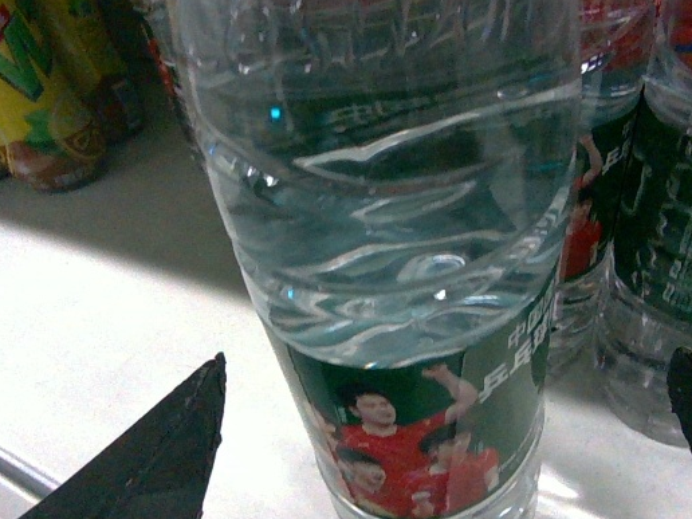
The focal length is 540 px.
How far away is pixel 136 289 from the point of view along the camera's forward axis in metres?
0.297

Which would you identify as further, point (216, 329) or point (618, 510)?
point (216, 329)

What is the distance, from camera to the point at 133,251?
32.4cm

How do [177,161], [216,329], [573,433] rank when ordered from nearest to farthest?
[573,433], [216,329], [177,161]

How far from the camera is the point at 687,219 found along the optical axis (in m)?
0.131

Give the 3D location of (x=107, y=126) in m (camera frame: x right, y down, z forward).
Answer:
(-0.175, -0.098, 0.409)

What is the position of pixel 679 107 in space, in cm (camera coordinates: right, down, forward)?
(8.1, -3.7, 12.3)

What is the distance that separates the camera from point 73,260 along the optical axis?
326 millimetres

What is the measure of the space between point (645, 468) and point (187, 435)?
16.2cm

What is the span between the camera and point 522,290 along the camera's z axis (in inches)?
3.37

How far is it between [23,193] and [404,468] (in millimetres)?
390

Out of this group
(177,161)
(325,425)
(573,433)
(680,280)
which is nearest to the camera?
(325,425)

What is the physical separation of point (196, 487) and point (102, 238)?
0.284 metres

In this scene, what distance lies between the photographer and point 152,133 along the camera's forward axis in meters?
0.440

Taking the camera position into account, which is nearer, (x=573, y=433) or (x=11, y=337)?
(x=573, y=433)

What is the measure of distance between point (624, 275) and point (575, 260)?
0.016m

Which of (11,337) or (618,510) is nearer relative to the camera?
(618,510)

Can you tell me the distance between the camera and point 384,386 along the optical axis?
84 millimetres

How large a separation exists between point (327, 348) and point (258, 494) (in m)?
0.134

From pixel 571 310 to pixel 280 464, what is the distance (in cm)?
11.8

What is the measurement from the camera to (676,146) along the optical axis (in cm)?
12.7

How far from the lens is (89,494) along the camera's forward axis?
7.0 cm

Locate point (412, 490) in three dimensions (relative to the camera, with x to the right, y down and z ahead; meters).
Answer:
(0.013, 0.045, 0.105)
